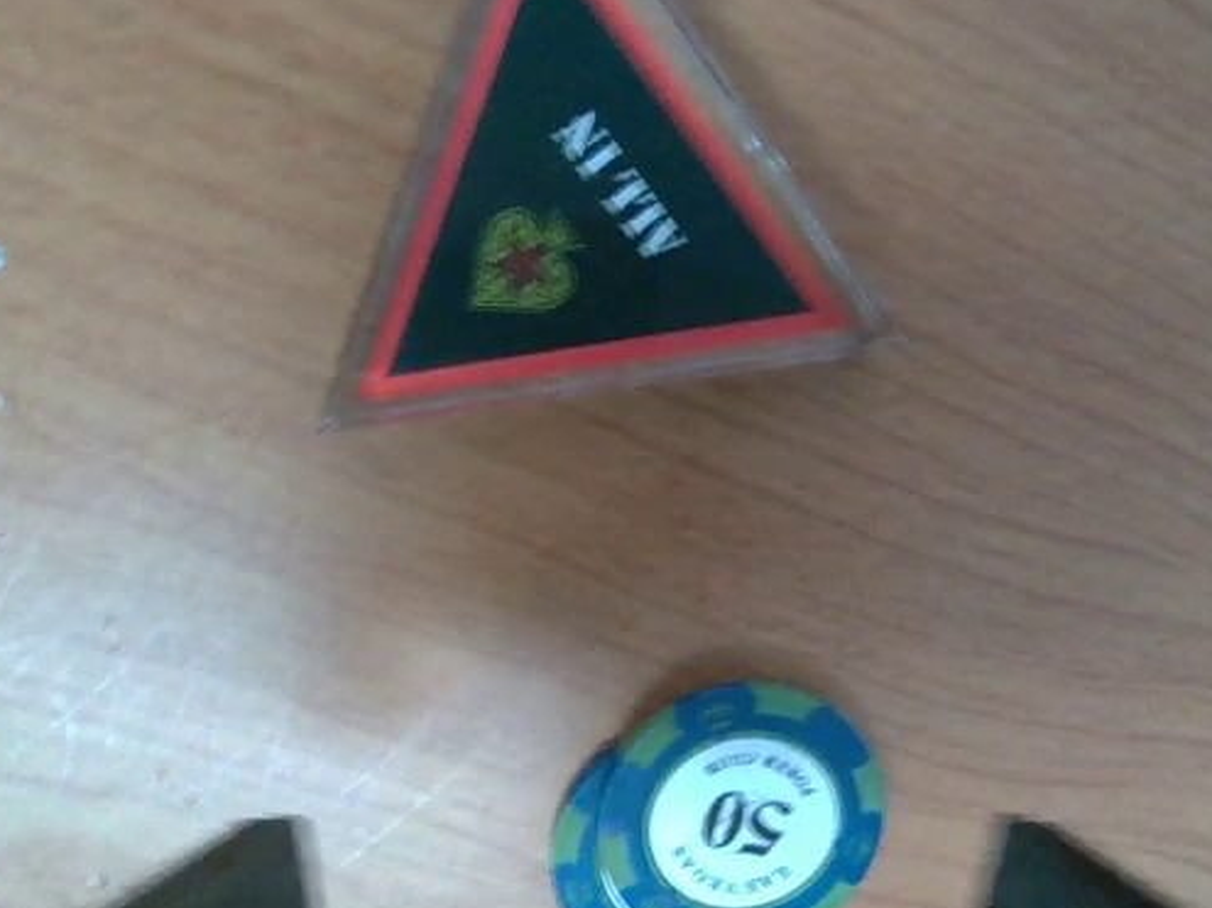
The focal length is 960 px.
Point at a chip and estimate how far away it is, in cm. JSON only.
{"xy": [740, 826], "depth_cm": 13.1}
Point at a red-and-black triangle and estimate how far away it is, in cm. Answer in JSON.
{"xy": [598, 233], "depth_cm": 11.3}
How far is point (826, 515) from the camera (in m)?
0.129
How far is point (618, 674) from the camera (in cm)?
13.1
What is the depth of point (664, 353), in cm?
11.8
